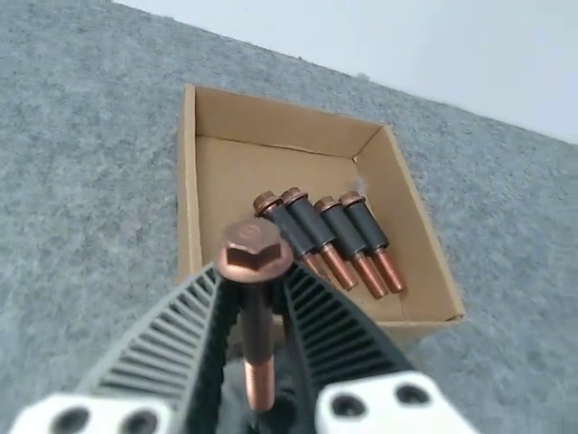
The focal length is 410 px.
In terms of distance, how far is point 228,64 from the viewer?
1.208 ft

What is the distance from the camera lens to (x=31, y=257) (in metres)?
0.203

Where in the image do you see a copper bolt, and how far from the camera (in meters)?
(257,262), 0.107 meters

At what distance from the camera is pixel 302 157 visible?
323 mm

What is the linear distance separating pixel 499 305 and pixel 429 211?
0.299ft

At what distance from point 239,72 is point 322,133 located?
108 millimetres

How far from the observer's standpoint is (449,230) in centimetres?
34.5

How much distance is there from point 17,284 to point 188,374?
154mm

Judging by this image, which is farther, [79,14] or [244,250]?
[79,14]

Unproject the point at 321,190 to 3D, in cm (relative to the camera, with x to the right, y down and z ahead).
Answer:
(2.5, -2.1, 31.0)

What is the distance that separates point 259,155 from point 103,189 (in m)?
0.113

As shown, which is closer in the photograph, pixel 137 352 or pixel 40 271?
pixel 137 352

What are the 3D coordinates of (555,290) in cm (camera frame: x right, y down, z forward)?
(22.8, 6.2, 34.8)

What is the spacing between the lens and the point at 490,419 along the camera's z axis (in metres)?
0.247

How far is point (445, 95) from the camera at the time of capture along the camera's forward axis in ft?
1.548

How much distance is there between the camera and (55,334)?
185 mm

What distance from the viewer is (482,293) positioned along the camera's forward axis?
0.314 meters

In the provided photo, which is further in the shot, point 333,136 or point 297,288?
point 333,136
